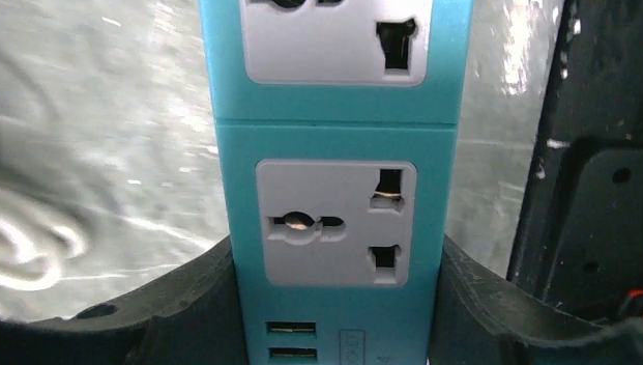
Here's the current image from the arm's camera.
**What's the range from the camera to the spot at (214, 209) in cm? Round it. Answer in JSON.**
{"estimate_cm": 19}

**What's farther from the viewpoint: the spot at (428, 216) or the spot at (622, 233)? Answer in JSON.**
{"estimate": "spot at (622, 233)"}

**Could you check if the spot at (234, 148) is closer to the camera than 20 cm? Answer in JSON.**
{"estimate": true}

